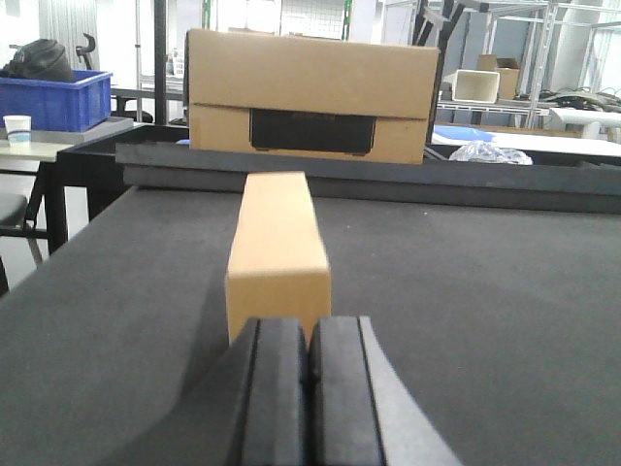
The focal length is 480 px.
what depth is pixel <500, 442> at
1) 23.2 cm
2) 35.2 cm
2
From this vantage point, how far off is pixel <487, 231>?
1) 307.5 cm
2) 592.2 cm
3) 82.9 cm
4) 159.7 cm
3
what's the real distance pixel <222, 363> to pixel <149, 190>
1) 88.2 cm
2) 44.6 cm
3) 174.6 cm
1
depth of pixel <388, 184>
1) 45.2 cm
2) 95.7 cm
2
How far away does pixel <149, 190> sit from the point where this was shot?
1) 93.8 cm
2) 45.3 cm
1
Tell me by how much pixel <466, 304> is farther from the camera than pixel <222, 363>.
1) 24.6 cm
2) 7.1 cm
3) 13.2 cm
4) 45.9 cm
4
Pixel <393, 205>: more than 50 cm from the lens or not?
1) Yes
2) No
1
